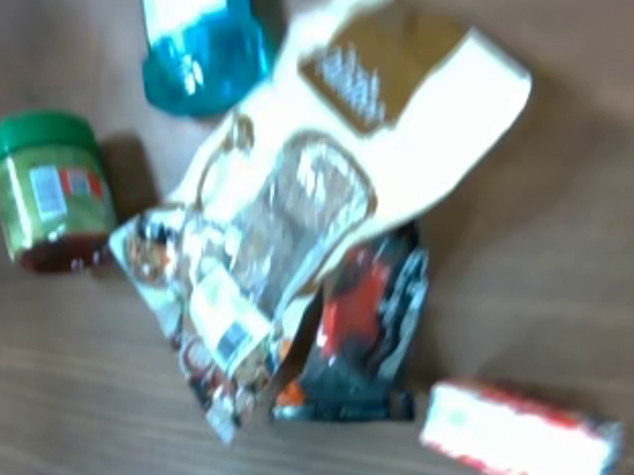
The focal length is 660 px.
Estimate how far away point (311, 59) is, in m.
0.33
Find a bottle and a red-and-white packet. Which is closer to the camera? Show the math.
Bottle: at (210, 41), depth ≈ 36.0 cm
Red-and-white packet: at (539, 447), depth ≈ 25.5 cm
Comparison: 25.5 < 36.0
Answer: red-and-white packet
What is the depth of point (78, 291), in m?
0.45
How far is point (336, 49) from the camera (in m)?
0.33
